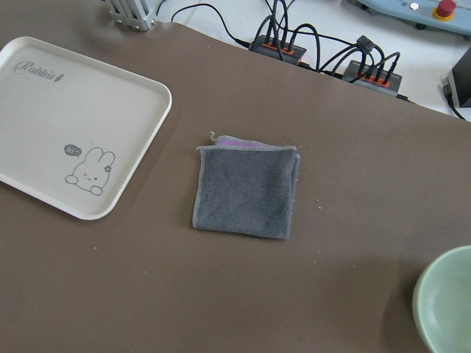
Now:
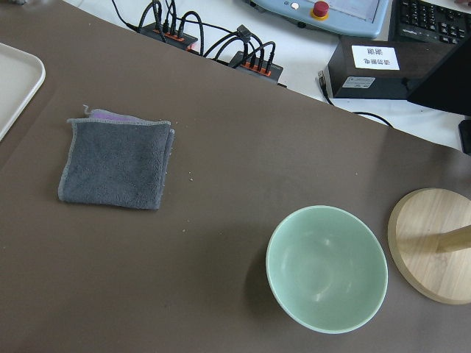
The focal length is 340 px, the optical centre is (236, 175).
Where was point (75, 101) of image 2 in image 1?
[200, 127]
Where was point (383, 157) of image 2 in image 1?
out of view
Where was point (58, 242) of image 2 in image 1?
[195, 268]
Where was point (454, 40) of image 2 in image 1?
out of view
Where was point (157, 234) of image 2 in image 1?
[289, 265]
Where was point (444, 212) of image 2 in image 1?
out of view
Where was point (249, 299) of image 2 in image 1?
[388, 339]
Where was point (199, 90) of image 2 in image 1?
[322, 110]
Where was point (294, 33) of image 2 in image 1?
[410, 35]
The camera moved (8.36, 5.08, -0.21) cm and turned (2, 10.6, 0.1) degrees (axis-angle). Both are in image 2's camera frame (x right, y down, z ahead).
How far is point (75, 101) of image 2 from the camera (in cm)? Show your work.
Same point in image 1: (200, 127)
Lens distortion: small
Corrected for the turn = (200, 127) rotated by (-2, -10.6, -0.1) degrees = (135, 138)
Parallax in x = 135 - 75 = 60 px
Pixels from centre = 135 - 236 = -101 px
Depth = (focal length · move right - pixels from centre · move ahead) / parallax = (340 · 8.36 - (-101) · (-0.21)) / 60 = (2842.4 - 21.21) / 60 = 2821.19 / 60 = 47.0 cm
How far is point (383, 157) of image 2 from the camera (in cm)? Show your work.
Same point in image 1: out of view, so can't triangulate
Depth by eye ≈ 48.7 cm
